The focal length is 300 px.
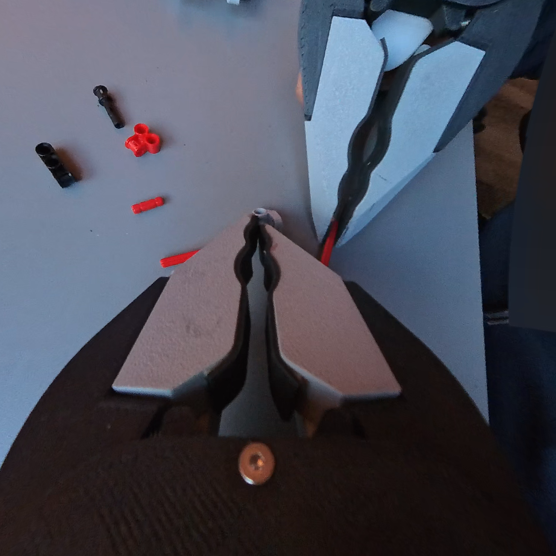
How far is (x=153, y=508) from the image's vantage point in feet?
0.155

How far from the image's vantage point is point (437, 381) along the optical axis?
0.234 ft

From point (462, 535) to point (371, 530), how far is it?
1.2cm

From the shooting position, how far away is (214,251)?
10.7cm

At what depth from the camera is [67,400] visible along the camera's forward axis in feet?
0.205

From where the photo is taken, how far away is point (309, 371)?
2.80 inches

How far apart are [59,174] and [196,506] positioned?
15.6 cm

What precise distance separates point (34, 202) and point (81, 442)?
0.131 m

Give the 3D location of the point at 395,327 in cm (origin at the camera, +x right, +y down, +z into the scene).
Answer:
(3.1, 1.2, 8.3)

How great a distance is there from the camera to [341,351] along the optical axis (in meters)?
0.076

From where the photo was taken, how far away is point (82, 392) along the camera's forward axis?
0.210 feet

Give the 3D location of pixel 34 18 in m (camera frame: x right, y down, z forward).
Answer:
(-0.142, -0.151, 0.154)

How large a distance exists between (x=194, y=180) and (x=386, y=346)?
132 mm

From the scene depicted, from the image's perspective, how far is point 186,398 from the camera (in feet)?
0.218

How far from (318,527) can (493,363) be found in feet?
0.677

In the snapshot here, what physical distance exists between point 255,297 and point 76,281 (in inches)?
3.34

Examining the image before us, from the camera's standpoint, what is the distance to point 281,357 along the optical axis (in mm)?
74

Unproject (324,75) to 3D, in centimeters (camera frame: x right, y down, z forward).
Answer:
(2.0, -8.9, 12.6)
